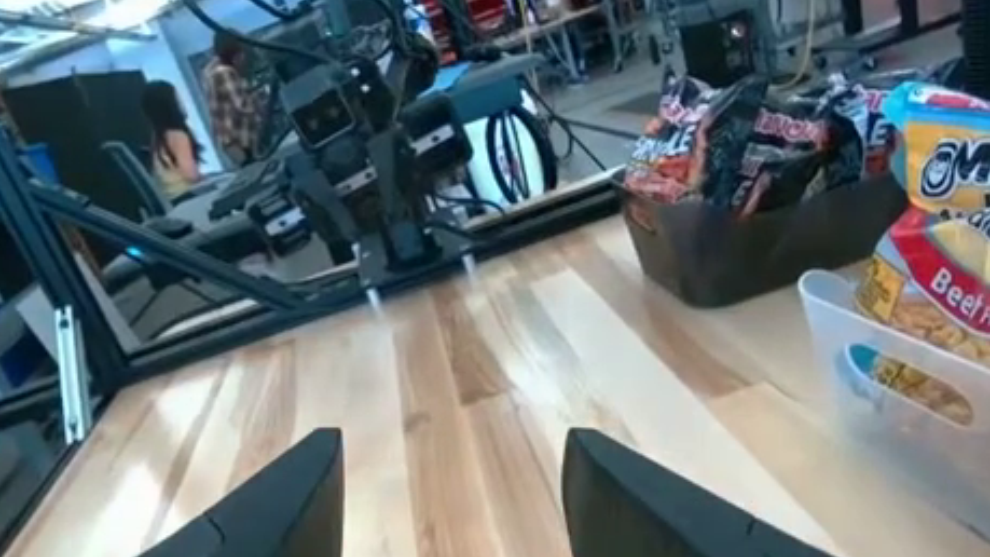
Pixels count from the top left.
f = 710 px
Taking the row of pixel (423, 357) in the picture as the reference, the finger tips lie below it.
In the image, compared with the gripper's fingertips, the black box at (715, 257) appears higher.
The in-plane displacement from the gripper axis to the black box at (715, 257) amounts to 8.3 inches to the right and 2.4 inches down.
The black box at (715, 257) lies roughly 17.1 inches from the fingertips.
